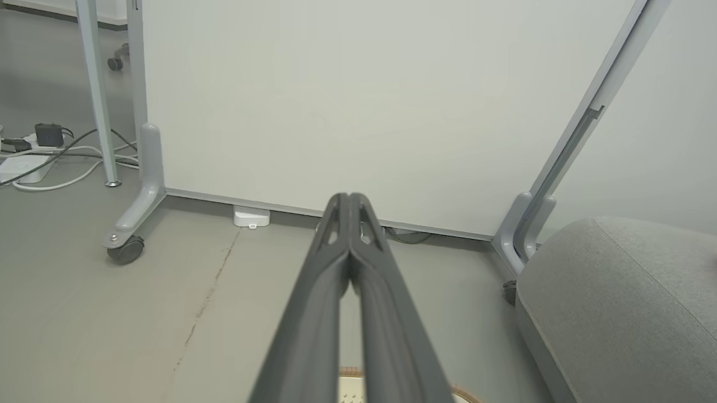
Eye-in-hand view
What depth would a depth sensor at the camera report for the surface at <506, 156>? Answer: Approx. 78.9 cm.
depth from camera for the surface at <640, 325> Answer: Approx. 44.0 cm.
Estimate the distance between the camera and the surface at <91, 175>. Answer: Approx. 87.5 cm.
